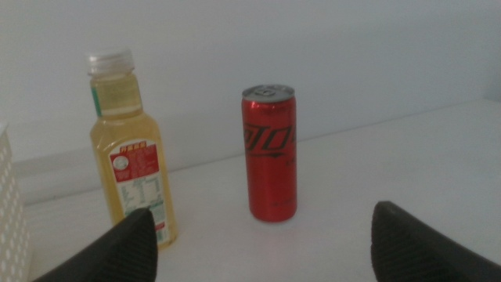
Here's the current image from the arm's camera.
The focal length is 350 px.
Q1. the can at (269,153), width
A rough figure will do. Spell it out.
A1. fifty-three millimetres

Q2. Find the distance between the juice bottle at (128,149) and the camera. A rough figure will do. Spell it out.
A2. three hundred eighteen millimetres

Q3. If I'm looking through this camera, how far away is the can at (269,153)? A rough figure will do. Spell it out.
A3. three hundred fifty-eight millimetres

